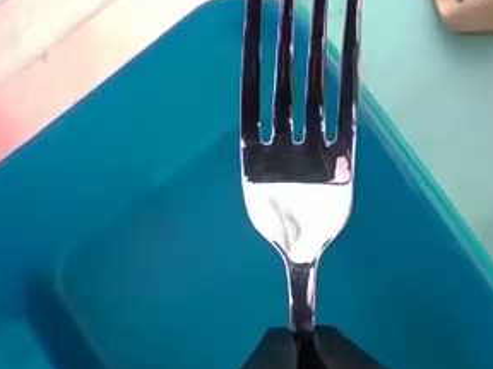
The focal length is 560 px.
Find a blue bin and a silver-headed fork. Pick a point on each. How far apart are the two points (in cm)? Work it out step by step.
Blue bin: at (95, 289), depth ≈ 20.8 cm
Silver-headed fork: at (296, 173), depth ≈ 10.2 cm
Offset across the image ≈ 7.2 cm
Depth offset = 20.8 - 10.2 = 10.6 cm
Total distance = √(offset across the image² + depth offset²) = √(7.2² + 10.6²) = 12.8 cm
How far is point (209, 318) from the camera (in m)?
0.203
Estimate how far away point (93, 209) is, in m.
0.194
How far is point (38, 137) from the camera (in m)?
0.139
